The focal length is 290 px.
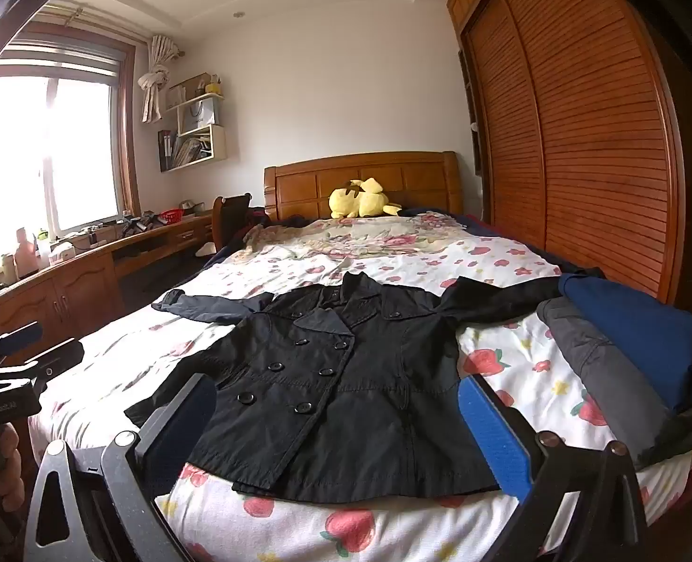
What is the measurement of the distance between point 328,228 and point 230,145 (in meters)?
1.14

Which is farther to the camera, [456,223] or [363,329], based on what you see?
[456,223]

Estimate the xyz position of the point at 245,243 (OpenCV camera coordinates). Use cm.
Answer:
(-59.0, -22.6, 163.5)

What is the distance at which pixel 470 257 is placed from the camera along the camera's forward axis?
35.49 inches

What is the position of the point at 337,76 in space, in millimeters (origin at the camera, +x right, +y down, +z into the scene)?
(-51, -1520, 1755)

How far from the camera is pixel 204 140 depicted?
1.89m

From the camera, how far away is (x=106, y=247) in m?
1.05

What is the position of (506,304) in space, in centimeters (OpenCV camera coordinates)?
(32.7, 4.3, 52.5)

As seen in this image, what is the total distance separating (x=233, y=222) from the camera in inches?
62.23

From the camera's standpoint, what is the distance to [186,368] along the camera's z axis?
0.40 m

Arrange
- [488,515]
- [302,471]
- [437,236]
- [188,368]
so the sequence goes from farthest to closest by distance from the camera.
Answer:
[437,236]
[188,368]
[302,471]
[488,515]

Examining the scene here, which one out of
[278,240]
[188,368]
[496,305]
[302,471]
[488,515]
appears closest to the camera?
[488,515]

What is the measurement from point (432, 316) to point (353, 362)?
0.20 meters

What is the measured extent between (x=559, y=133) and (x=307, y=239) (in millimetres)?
1352

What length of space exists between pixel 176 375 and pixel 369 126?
201.8 centimetres

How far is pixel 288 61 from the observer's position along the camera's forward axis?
5.622 feet

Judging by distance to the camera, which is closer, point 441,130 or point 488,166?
point 488,166

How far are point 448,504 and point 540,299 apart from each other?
1.607 ft

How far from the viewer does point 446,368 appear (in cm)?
41.0

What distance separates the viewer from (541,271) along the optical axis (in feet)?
2.10

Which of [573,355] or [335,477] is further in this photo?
[573,355]

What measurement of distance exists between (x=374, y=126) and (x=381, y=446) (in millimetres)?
2081

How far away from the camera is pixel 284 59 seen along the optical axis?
5.590 ft
